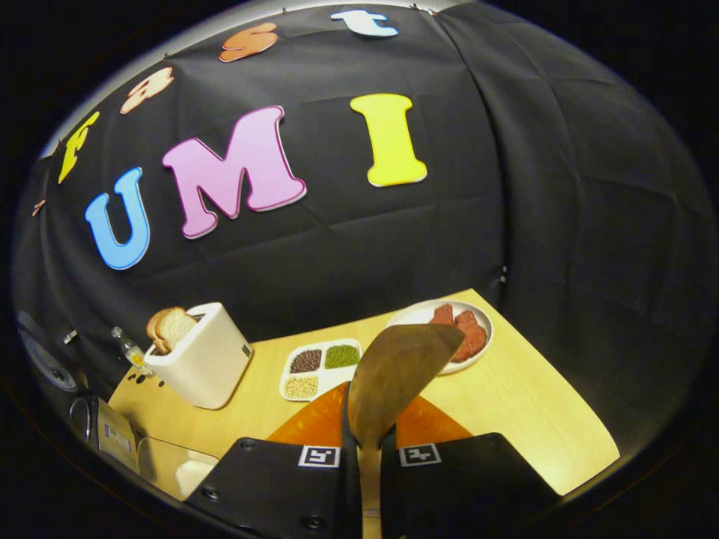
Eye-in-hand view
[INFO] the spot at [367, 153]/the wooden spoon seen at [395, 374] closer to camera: wooden spoon seen at [395, 374]
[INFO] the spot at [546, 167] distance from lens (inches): 19
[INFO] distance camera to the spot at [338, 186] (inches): 24
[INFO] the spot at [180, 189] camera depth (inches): 20
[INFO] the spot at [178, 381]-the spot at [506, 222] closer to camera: spot at [178, 381]
